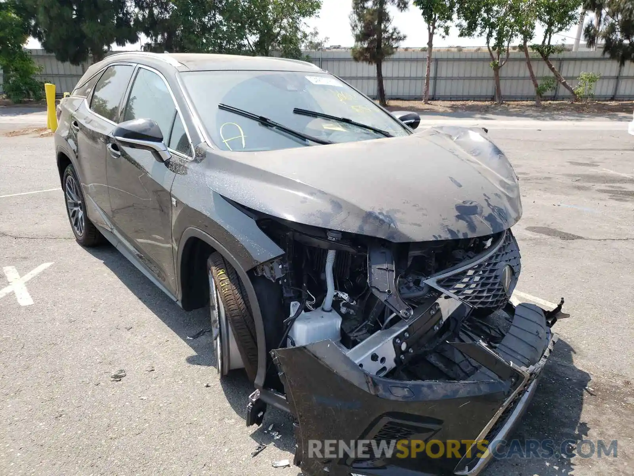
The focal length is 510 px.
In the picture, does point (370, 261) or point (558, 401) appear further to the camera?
point (558, 401)

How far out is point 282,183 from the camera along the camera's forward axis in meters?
2.53

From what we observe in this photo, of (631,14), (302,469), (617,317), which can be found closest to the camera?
(302,469)

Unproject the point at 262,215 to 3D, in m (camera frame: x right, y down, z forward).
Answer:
(-0.27, -0.11, 2.53)

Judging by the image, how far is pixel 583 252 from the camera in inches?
209

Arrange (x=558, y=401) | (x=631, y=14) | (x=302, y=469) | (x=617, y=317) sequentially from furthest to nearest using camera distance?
(x=631, y=14) → (x=617, y=317) → (x=558, y=401) → (x=302, y=469)

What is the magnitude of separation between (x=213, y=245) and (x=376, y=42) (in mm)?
24387

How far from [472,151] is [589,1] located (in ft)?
89.5

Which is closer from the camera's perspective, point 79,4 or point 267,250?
point 267,250

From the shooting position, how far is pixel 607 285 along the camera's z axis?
4492mm

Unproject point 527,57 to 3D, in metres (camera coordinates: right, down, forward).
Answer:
(10.20, -8.73, 24.64)

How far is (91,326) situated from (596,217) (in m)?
5.95

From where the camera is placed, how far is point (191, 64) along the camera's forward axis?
363 centimetres

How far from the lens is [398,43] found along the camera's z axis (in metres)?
25.1

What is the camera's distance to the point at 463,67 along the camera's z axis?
27328 mm

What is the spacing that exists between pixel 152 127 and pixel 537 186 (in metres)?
6.96

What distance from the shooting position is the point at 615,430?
2717mm

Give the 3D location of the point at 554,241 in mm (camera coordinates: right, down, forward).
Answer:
(2635, 42, 5633)

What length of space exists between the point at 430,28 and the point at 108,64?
23.2 metres

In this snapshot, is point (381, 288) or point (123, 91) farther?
point (123, 91)

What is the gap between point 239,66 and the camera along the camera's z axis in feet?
12.3

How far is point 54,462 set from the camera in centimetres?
250

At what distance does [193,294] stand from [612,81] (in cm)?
2992
